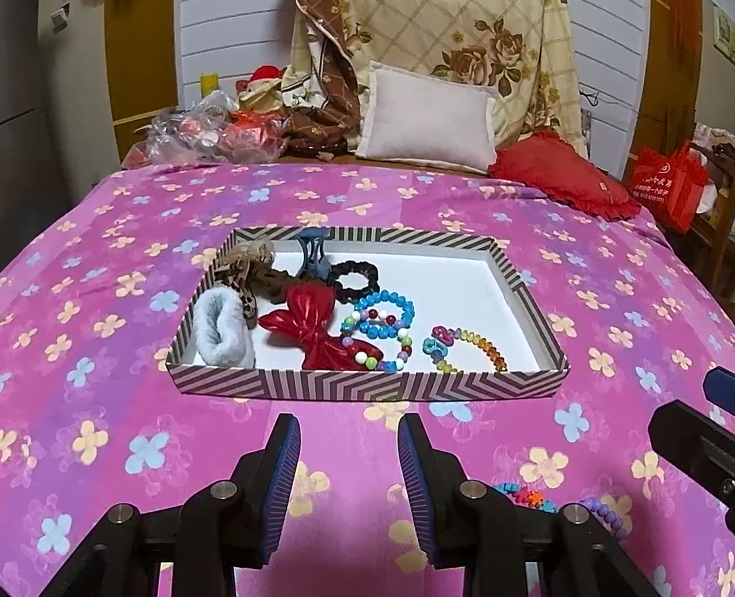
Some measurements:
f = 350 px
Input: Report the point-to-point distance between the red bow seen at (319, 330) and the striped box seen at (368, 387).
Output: Roughly 0.074 m.
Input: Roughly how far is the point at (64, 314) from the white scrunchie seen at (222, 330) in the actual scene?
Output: Roughly 0.275 m.
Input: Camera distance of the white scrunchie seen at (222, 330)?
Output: Roughly 0.256 m.
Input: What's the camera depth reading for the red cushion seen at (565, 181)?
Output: Roughly 0.736 m.
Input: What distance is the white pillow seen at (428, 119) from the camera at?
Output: Roughly 0.914 m.
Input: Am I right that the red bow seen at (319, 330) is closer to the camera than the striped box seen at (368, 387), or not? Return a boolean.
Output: False
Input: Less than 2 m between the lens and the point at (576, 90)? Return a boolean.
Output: True
